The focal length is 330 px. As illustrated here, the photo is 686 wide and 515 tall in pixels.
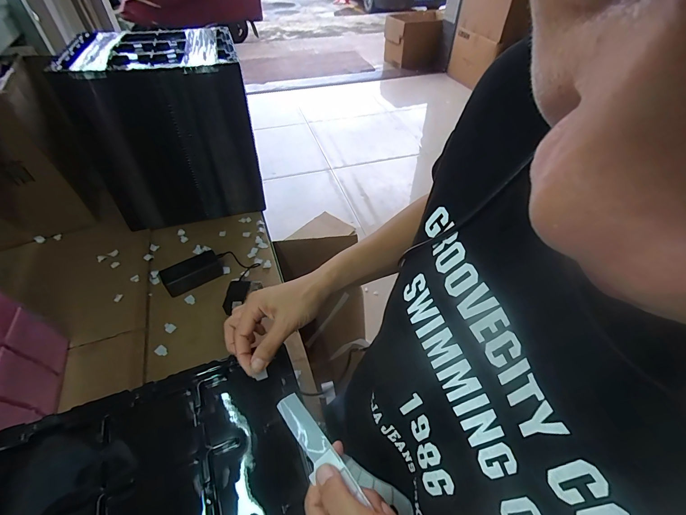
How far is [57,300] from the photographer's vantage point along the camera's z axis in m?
0.73

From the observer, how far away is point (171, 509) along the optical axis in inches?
19.40

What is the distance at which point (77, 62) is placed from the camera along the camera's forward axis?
66.2cm

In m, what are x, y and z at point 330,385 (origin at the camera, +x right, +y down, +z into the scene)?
(-0.022, 0.224, 0.581)

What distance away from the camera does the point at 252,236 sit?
0.90 metres

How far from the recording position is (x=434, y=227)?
26.7 cm

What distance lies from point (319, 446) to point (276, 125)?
260.4 centimetres

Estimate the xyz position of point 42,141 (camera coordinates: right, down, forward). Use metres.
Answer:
(-0.648, -0.249, 0.716)

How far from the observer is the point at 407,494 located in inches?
11.98

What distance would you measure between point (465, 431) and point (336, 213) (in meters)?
1.84

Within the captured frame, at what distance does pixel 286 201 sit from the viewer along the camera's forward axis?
6.663 feet

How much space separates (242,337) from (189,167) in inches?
23.87

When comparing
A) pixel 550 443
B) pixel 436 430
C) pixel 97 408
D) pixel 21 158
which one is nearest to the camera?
pixel 550 443

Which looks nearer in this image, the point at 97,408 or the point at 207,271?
the point at 97,408

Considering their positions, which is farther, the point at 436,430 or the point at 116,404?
the point at 116,404

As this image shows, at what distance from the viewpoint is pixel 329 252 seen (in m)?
1.00

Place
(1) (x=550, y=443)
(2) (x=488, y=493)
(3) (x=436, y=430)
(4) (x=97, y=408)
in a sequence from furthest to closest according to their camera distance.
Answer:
1. (4) (x=97, y=408)
2. (3) (x=436, y=430)
3. (2) (x=488, y=493)
4. (1) (x=550, y=443)

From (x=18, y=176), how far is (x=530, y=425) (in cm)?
104.1

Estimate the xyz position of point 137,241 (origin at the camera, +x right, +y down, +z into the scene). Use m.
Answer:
(-0.534, -0.042, 0.864)

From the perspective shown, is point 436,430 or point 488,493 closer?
point 488,493

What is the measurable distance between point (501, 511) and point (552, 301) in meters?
0.12

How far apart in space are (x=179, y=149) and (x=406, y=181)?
171.1 cm

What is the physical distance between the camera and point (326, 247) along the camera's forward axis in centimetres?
99.8
